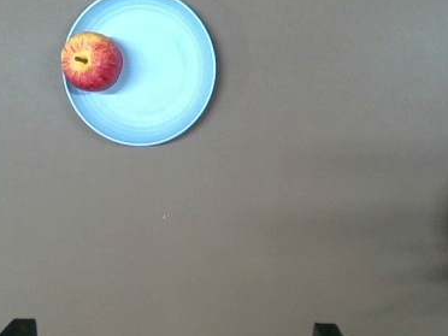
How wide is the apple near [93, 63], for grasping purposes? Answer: Around 2.9 in, I'd say.
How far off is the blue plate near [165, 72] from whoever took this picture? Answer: It's roughly 24.3 in from the lens.
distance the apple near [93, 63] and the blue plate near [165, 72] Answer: Looks like 3.9 in.
